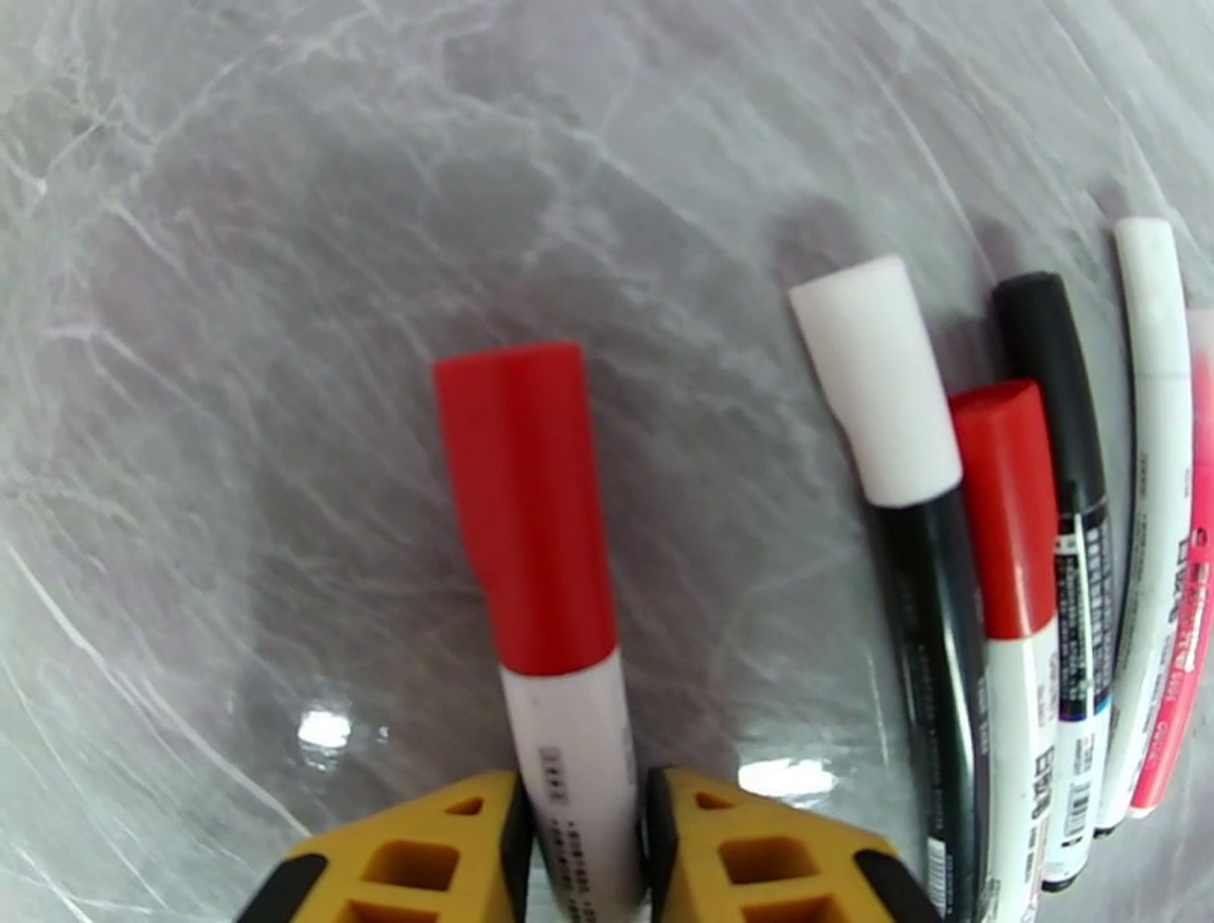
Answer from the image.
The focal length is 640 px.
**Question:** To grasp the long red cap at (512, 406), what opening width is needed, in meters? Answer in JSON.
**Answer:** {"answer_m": 0.015}

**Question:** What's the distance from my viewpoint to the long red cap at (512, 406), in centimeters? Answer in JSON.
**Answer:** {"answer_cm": 6.4}

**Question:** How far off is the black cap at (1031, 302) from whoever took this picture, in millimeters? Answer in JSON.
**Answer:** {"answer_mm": 75}

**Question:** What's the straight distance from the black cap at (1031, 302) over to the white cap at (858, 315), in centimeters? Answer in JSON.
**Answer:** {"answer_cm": 3.3}

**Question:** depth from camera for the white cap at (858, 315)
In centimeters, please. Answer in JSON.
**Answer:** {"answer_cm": 7.2}

